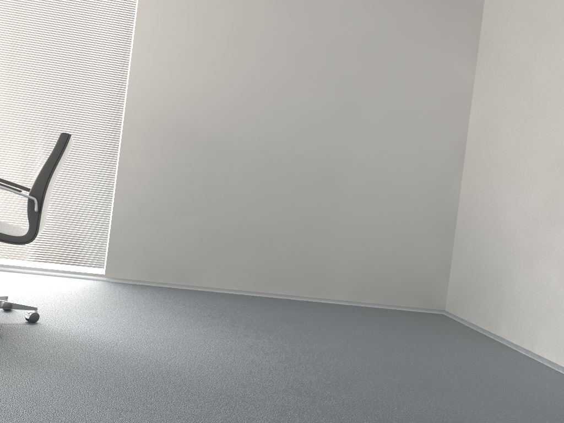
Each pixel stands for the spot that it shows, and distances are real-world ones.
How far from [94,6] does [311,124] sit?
2.11 meters

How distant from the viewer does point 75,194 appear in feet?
13.7

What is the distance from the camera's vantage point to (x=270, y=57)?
430 centimetres

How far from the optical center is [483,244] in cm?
409

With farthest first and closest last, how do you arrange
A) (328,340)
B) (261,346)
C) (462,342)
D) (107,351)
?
(462,342)
(328,340)
(261,346)
(107,351)

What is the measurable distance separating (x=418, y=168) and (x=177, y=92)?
89.5 inches

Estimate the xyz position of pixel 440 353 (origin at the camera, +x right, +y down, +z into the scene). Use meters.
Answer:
(1.01, 0.91, 3.12)

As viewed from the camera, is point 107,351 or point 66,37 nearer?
point 107,351

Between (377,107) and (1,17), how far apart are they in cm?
328

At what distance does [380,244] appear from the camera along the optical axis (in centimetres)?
449

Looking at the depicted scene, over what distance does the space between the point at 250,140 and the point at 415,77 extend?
5.37 feet

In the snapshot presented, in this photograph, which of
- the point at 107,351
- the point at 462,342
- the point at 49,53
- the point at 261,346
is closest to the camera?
the point at 107,351

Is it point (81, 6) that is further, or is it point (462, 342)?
point (81, 6)

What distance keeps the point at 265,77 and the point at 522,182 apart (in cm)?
227

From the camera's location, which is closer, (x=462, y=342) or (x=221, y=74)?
(x=462, y=342)

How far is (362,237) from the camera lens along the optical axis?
4460 millimetres

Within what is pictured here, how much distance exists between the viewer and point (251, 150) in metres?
4.30

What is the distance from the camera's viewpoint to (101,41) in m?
4.17

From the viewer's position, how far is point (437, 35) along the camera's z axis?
451 centimetres

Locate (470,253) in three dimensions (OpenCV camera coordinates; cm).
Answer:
(165, 37, 429)

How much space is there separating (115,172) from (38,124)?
29.1 inches

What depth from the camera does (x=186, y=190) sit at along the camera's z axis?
4229 millimetres

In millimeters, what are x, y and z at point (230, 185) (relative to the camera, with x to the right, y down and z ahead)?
(-451, -229, 4282)
